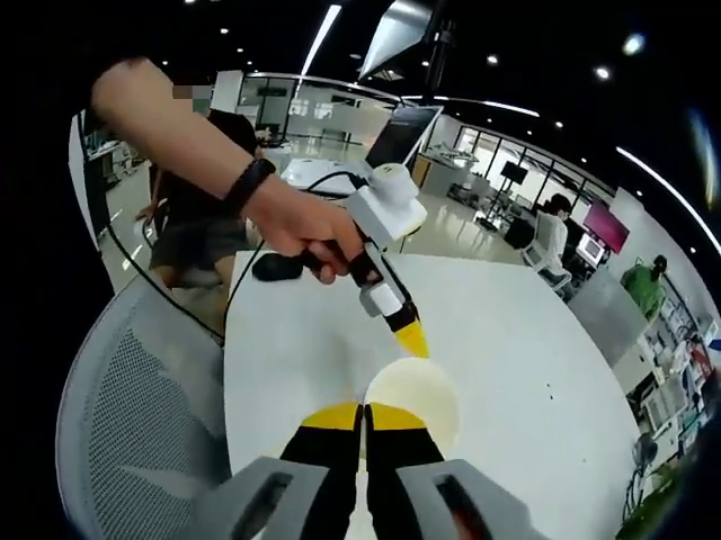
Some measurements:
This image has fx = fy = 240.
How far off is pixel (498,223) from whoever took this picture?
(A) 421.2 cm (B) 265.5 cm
A
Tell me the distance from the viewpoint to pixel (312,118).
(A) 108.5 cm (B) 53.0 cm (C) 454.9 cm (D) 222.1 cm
C
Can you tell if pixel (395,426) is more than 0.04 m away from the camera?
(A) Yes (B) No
A
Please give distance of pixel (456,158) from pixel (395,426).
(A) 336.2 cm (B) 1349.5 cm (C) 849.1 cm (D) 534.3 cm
D
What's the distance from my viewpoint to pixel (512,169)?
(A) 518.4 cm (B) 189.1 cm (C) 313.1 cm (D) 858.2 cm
C
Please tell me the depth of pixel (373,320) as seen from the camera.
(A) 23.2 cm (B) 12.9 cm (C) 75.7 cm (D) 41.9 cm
D
